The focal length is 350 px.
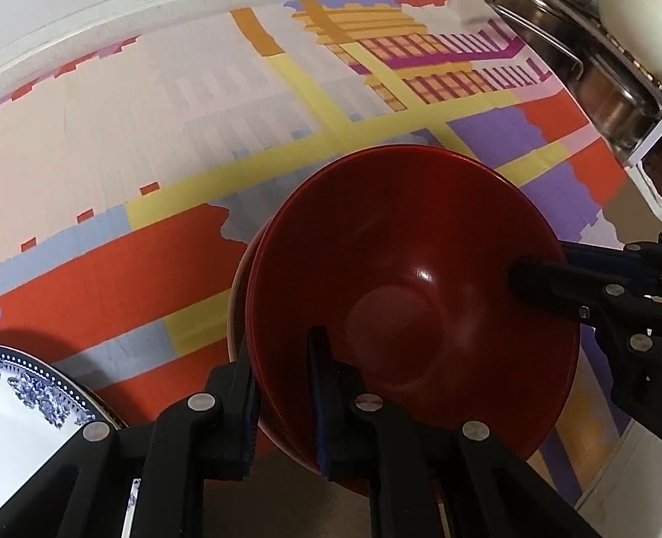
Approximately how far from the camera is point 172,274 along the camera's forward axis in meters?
0.18

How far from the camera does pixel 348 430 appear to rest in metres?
0.08

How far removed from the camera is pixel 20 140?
0.649 ft

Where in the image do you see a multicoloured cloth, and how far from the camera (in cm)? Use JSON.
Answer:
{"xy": [121, 146], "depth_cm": 21.4}

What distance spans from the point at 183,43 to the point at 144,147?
14.0 centimetres

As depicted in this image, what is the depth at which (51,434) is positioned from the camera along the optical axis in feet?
0.39

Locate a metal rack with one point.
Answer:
(614,49)

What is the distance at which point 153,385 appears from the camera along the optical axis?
15.8 centimetres

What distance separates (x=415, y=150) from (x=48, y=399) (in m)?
0.20

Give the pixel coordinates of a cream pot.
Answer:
(643,26)

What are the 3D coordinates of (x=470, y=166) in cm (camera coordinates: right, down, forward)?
(5.4, -3.8, 12.2)

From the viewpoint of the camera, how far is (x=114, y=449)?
58 mm

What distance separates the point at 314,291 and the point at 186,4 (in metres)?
0.34

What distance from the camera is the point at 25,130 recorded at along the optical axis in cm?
20.2

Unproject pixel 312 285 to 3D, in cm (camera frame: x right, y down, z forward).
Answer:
(-0.7, 0.6, 13.4)

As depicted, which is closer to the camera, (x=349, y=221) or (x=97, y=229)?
(x=349, y=221)

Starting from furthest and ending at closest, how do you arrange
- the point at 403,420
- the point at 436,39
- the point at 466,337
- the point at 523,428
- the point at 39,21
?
the point at 436,39
the point at 39,21
the point at 466,337
the point at 523,428
the point at 403,420

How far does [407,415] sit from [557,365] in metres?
0.08

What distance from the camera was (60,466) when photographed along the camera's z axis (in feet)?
0.15

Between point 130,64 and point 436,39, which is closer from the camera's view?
point 130,64
